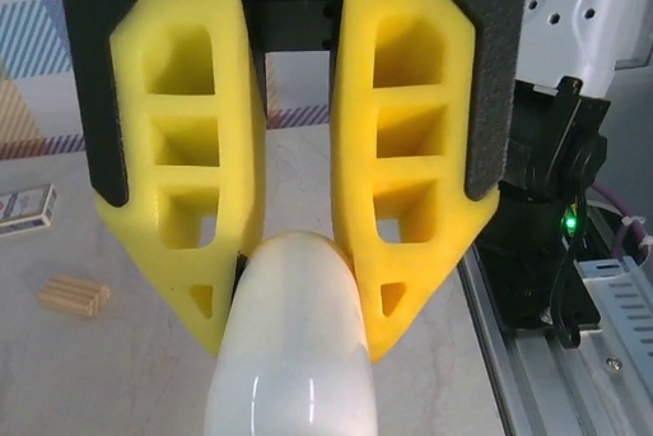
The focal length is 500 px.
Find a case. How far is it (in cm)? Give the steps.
Position in the image: (290, 395)
Edges: (206, 408), (376, 408)
Size in the image = 376 − 206 = 170 px
Real size ≈ 2.1 cm
Depth = focal length × real size ÷ size in the image = 500 × 2.1 ÷ 170 = 6.2 cm
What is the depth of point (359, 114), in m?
0.077
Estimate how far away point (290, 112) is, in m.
0.692
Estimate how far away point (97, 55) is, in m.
0.075
